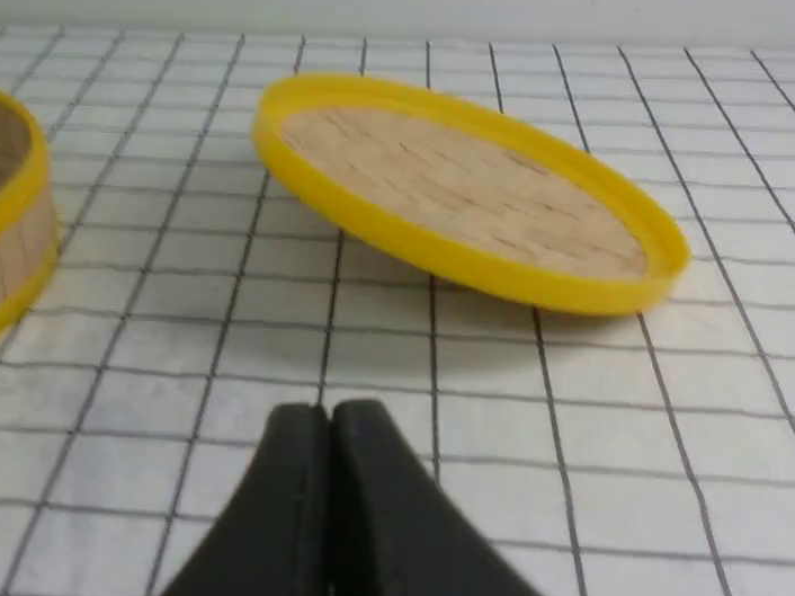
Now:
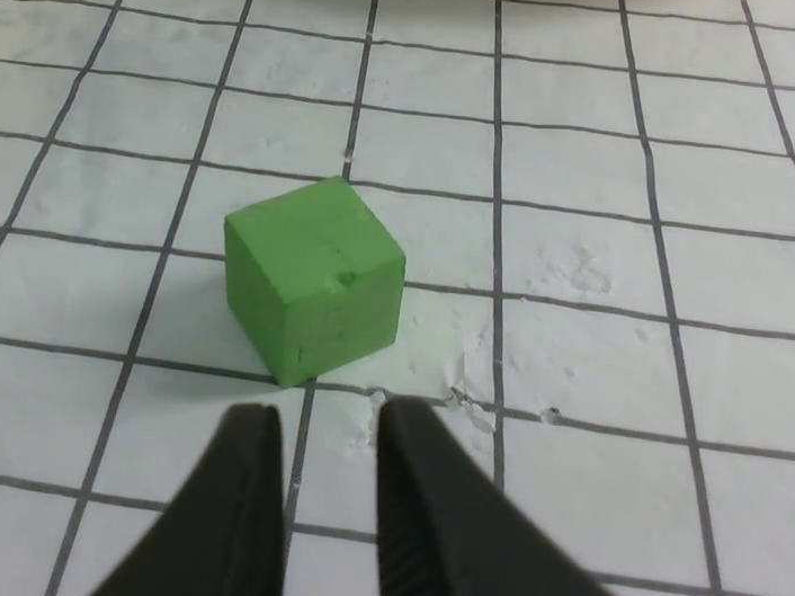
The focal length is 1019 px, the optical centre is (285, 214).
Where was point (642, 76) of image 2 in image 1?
[559, 405]
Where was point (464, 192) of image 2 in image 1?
hidden
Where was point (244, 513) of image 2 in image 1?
on the gripper
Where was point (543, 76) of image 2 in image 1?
[473, 409]
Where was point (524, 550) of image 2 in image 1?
on the gripper
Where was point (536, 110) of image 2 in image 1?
[468, 444]
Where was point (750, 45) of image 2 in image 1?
[651, 370]
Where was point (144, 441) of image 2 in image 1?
out of view
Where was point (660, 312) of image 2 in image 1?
out of view
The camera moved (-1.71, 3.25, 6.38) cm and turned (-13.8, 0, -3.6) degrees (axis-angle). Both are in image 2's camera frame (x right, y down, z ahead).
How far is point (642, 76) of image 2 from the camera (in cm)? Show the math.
Same point in image 1: (559, 405)
Lens distortion: small
With the camera's turn undone = (559, 405) rotated by (13.8, 0, 3.6) degrees = (550, 174)
Shift in y = 174 − 76 = 98 px
Pixels from centre = 174 − 214 = -40 px
Depth = (focal length × move down − pixels from centre × move ahead) / shift = (1019 × 3.25 − (-40) × 6.38) / 98 = (3311.75 − (-255.2)) / 98 = 3566.95 / 98 = 36.4 cm
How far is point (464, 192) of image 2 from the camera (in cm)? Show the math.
Same point in image 1: hidden, so can't triangulate
Depth by eye ≈ 32.2 cm
